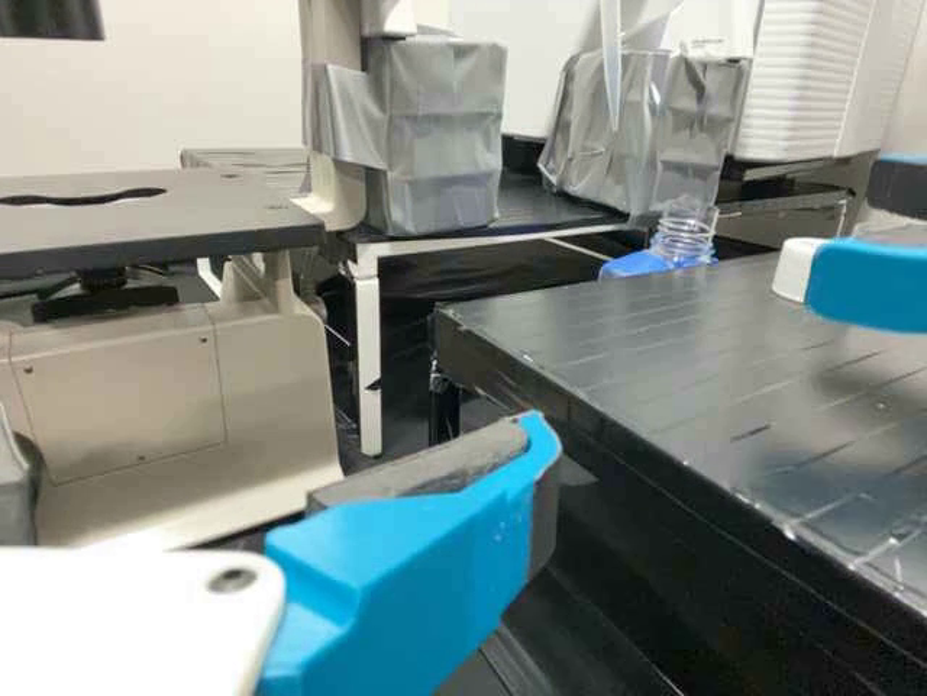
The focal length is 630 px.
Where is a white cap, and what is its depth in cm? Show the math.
Location: (793, 271)
Edges: (784, 297), (806, 238)
Apparent size = √((806 - 784)² + (297 - 238)²) = 63 px
Real size ≈ 3.1 cm
Distance = focal length · real size / apparent size = 630 · 3.1 / 63 = 31.0 cm
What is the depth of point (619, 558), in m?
0.21
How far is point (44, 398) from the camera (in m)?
0.31
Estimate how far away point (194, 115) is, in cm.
84.9
